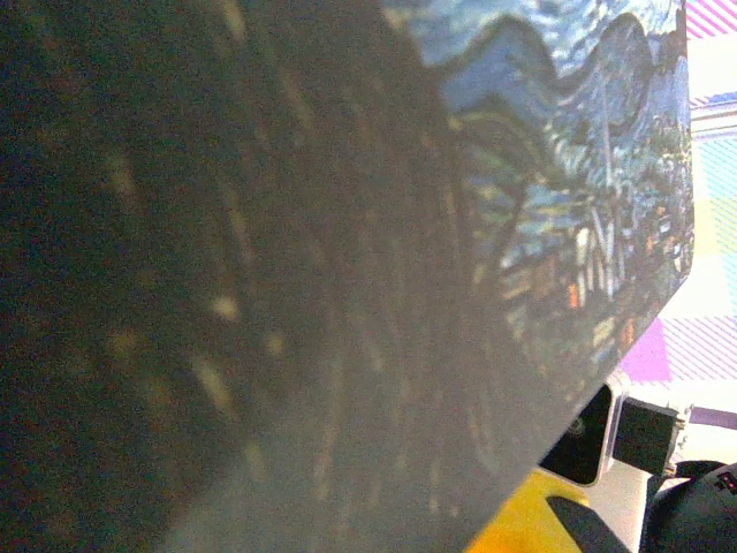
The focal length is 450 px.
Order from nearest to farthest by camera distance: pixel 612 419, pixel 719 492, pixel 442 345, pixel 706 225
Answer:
pixel 442 345 < pixel 612 419 < pixel 719 492 < pixel 706 225

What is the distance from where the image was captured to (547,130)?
0.214ft

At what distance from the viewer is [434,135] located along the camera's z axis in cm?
5.1

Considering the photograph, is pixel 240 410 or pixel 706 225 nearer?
pixel 240 410

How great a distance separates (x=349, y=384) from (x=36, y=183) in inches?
1.23

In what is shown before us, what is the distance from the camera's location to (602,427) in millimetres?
159

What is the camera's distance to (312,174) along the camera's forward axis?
0.140 feet

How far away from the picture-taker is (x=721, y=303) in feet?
2.069

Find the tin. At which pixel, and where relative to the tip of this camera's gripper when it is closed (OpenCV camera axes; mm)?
(553, 173), offset (27, -51, -27)

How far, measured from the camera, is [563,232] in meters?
0.068

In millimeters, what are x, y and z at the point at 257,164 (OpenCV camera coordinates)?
(-9, -10, 40)

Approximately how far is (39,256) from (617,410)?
0.177 metres

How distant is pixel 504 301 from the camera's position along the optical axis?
0.193ft

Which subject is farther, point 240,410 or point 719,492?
point 719,492

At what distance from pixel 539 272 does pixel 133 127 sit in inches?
2.09

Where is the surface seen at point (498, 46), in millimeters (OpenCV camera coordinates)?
(18, -30, 58)

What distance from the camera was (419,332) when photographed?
0.166 feet

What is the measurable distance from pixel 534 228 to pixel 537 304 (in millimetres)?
11
